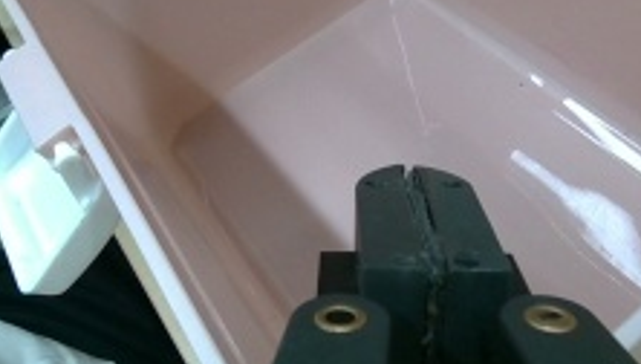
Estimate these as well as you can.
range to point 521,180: 235 mm
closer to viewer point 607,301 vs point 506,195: point 607,301
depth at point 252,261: 244 mm
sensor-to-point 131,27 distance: 251 mm
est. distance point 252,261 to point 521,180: 107 mm
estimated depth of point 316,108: 279 mm
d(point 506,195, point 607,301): 53 mm
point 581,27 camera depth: 235 mm
